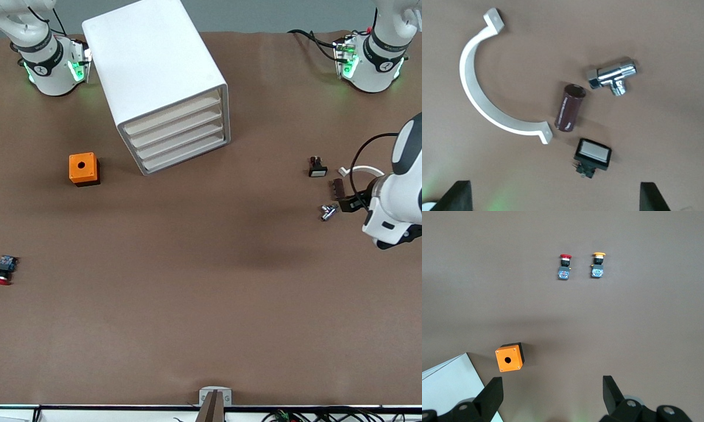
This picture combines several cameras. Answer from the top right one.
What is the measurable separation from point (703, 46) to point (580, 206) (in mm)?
342

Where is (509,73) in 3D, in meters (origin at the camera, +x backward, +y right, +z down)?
(-0.398, -0.074, -0.045)

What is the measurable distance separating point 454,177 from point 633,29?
43.8 cm

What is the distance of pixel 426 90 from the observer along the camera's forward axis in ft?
1.496

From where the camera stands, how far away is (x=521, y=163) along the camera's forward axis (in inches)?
19.33

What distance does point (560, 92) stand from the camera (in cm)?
39.3

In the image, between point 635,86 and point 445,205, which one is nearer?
point 445,205

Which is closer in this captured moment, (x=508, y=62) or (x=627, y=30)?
(x=627, y=30)

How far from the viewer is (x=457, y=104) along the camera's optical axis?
0.454 m

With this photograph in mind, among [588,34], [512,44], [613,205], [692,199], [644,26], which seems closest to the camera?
[644,26]

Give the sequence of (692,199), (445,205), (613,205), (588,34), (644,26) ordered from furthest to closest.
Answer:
1. (613,205)
2. (692,199)
3. (588,34)
4. (644,26)
5. (445,205)

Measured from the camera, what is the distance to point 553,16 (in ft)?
1.105

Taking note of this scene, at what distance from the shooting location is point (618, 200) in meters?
0.480

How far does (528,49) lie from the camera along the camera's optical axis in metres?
0.369

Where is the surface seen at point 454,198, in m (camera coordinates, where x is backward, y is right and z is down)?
(-0.134, -0.049, 0.042)

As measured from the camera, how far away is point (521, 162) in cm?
49.0

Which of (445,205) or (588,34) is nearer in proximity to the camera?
(445,205)

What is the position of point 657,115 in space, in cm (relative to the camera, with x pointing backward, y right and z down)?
(-37.3, 12.5, 1.2)

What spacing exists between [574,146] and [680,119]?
0.160 m

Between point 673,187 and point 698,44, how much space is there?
9.04 inches

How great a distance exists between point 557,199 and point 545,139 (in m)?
0.158

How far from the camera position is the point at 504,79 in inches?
15.96

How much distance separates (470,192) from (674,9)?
0.267 m
